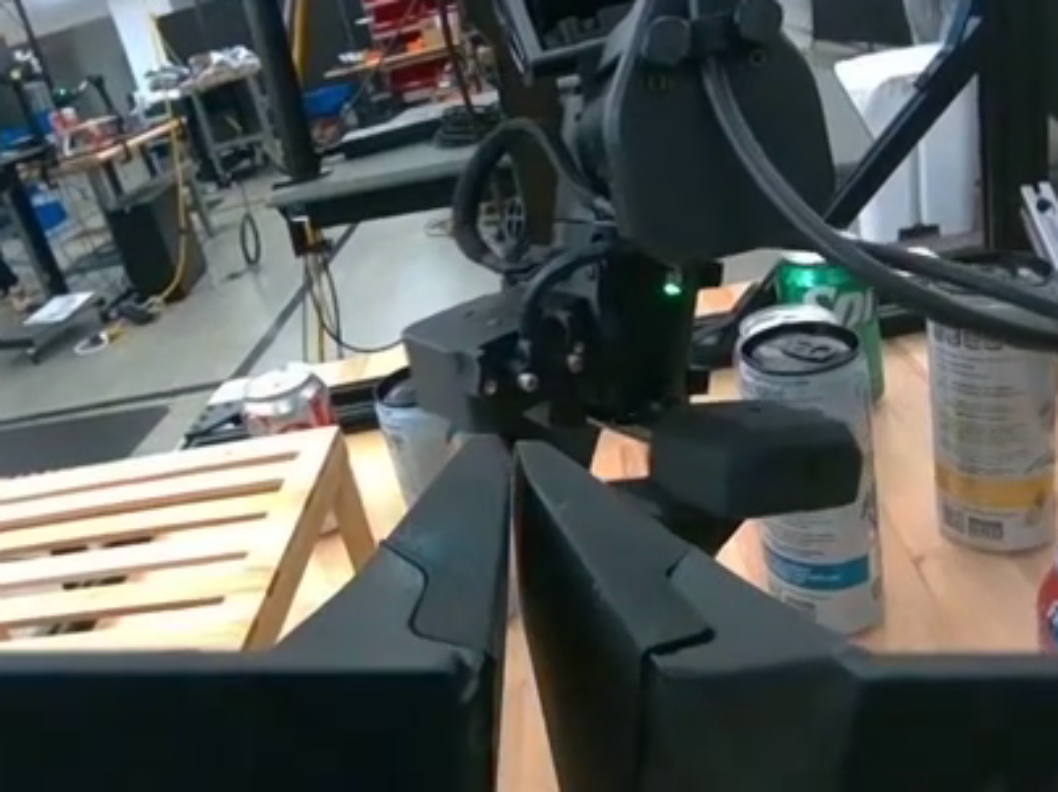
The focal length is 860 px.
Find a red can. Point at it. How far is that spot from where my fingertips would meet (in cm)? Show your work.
Where the fingertips would meet: at (510, 475), depth: about 11.0 cm
Red can: at (285, 396), depth: about 61.4 cm
Forward = object depth - fingertip depth = 61.4 - 11.0 = 50.4 cm
Right of the fingertips: about -11.5 cm
Down from the fingertips: about 3.1 cm
Total distance = sqrt(forward^2 + right^2 + down^2) = sqrt(50.4^2 + (-11.5)^2 + 3.1^2) = 51.8 cm
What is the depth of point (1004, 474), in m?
0.442
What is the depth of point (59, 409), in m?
3.470
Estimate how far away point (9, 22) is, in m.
4.948
